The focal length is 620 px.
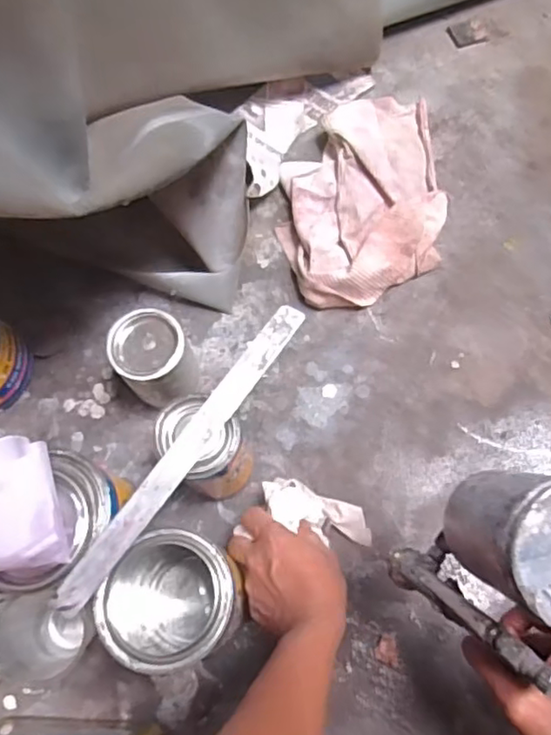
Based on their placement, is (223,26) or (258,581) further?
(223,26)

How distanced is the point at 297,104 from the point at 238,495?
1.681 feet

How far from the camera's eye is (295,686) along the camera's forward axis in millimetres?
386

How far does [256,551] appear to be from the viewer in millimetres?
541

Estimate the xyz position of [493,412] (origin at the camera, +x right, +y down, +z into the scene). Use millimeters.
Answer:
(234, 48, 652)

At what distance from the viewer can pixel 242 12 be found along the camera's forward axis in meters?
0.684

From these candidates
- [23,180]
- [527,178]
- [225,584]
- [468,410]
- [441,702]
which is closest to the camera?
[23,180]

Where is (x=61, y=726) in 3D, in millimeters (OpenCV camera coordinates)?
(-198, 333, 587)

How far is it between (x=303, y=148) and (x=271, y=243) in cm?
14.1

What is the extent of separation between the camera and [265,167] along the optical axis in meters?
0.741

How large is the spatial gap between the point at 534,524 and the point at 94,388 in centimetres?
51.2

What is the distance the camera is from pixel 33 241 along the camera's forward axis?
77.0 cm

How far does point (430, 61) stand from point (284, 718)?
80.6 centimetres

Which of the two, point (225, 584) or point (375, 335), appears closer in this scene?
point (225, 584)

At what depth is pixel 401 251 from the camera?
2.275 ft

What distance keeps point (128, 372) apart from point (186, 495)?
0.495ft

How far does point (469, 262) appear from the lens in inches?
28.05

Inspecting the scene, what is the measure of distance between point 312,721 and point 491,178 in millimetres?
638

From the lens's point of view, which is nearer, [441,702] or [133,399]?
[441,702]

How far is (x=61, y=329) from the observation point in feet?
2.396

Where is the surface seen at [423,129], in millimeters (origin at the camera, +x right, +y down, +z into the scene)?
(192, -309, 786)

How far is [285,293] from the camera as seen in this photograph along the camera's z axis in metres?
0.718

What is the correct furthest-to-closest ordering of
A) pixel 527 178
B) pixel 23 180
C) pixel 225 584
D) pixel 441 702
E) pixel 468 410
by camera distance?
pixel 527 178
pixel 468 410
pixel 441 702
pixel 225 584
pixel 23 180
